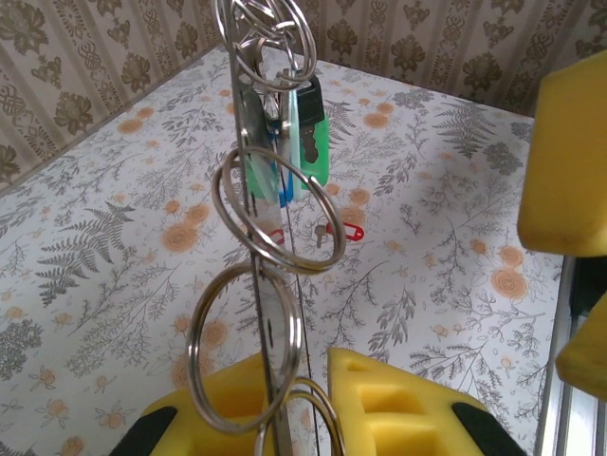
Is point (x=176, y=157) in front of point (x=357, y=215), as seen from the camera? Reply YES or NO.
NO
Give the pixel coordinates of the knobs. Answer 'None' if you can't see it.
None
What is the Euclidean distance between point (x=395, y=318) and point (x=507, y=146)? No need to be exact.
0.36 meters
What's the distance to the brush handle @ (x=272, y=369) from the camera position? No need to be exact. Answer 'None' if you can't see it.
None
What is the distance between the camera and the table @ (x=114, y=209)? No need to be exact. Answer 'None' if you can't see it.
0.50 meters
